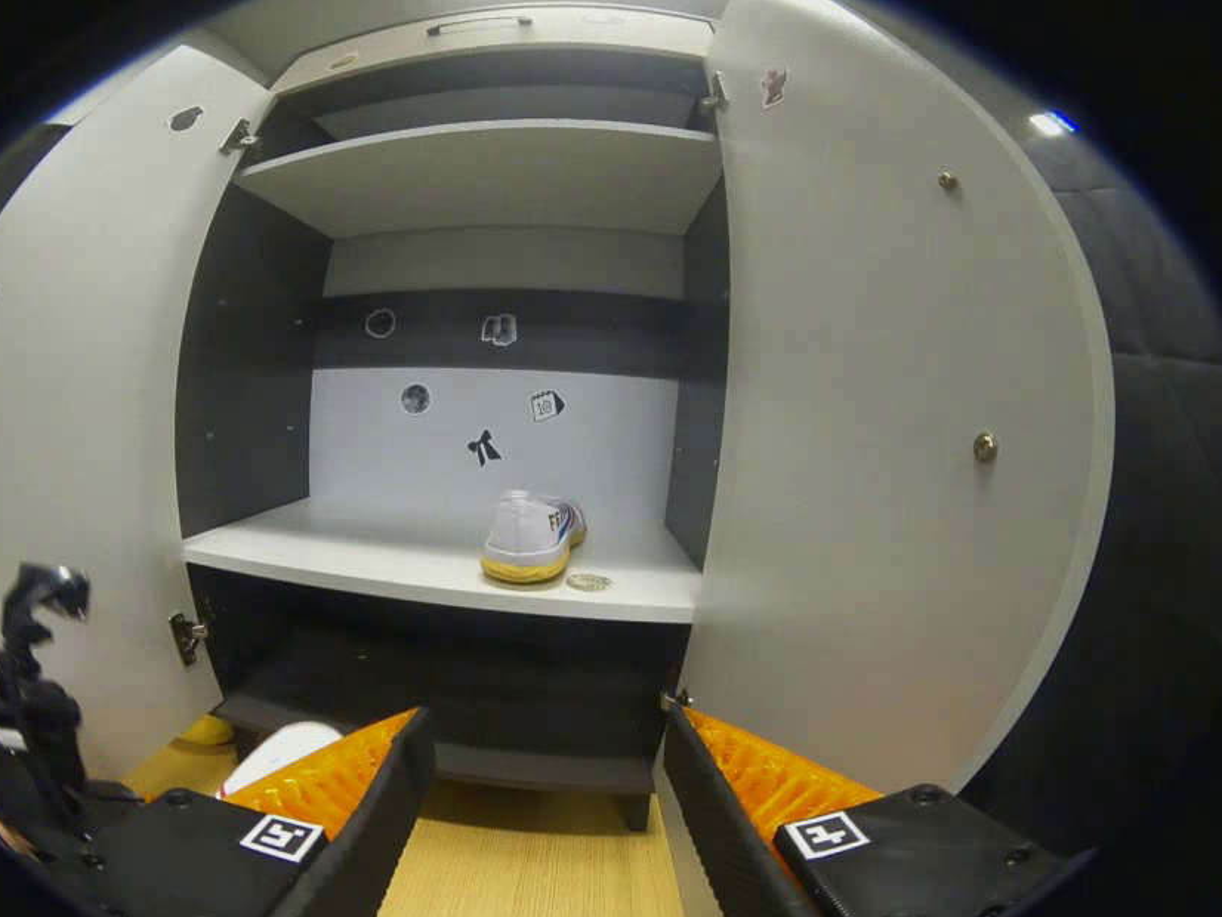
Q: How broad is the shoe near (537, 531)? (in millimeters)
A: 64 millimeters.
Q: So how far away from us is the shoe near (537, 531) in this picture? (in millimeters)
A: 353 millimeters.
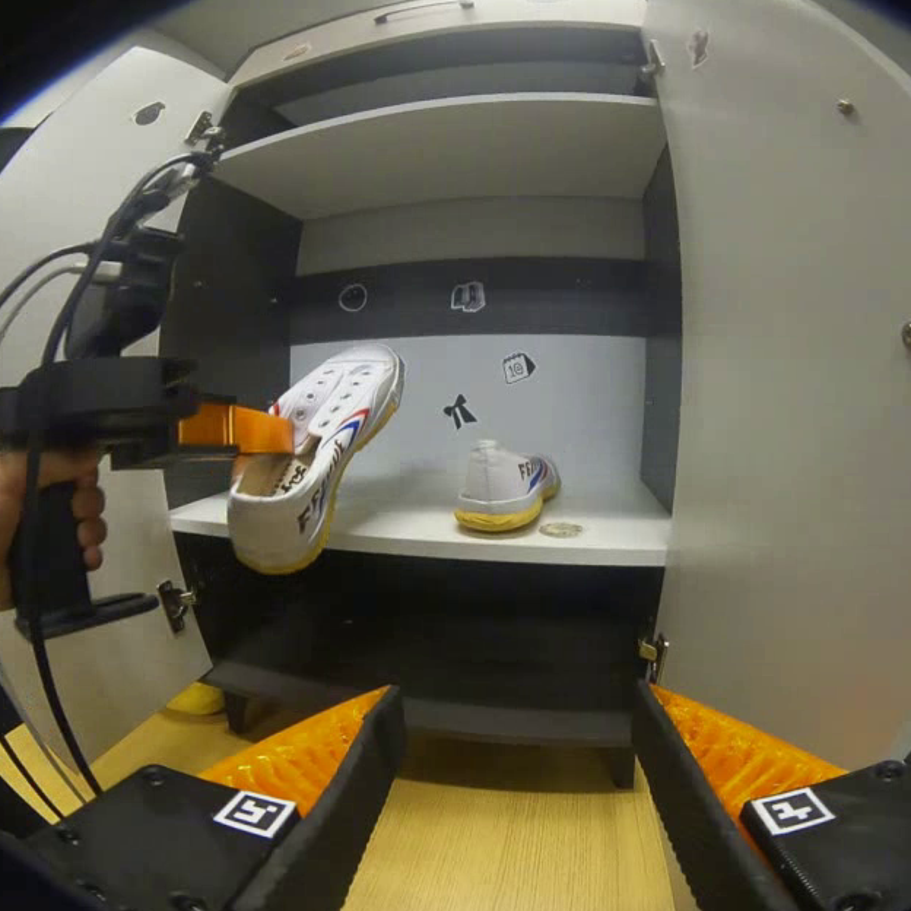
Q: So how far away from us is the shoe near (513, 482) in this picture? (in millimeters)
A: 360 millimeters.
